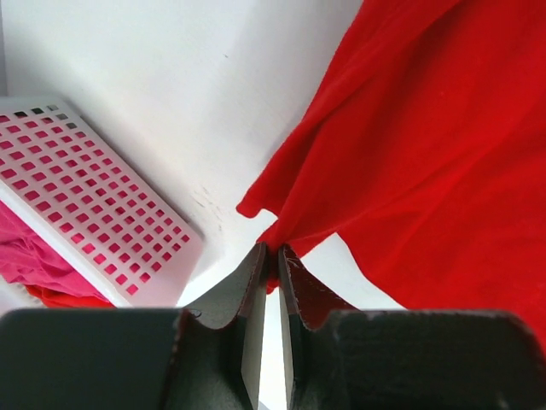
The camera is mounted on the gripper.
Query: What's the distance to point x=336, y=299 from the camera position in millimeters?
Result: Close to 85 millimetres.
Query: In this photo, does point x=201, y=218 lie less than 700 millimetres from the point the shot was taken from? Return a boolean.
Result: true
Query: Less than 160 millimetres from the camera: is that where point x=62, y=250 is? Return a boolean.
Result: false
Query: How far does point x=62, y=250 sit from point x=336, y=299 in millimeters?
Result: Straight line: 200 millimetres.
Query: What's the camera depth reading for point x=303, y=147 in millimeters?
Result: Point x=303, y=147 sits about 154 millimetres away.
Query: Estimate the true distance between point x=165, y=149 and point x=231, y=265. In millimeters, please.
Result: My estimate is 125 millimetres.
